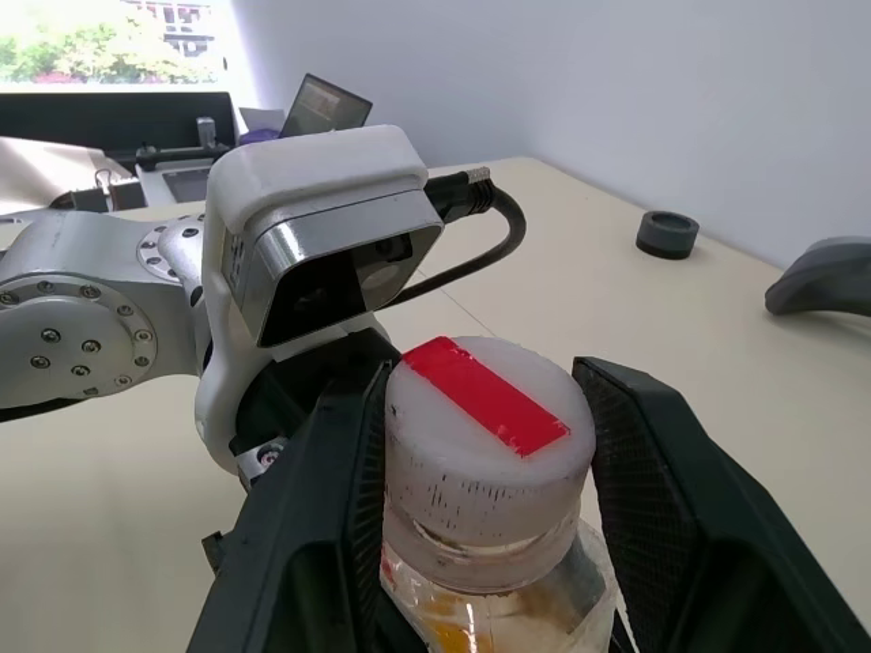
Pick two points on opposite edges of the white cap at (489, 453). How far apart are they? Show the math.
Actual size: about 4.7 cm
Edge pixels: (488, 591), (491, 339)
Size in pixels = sqrt((491 - 488)^2 + (591 - 339)^2) = 252 px
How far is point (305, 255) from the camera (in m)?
0.10
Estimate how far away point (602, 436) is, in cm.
8.9
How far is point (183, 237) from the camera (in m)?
0.20
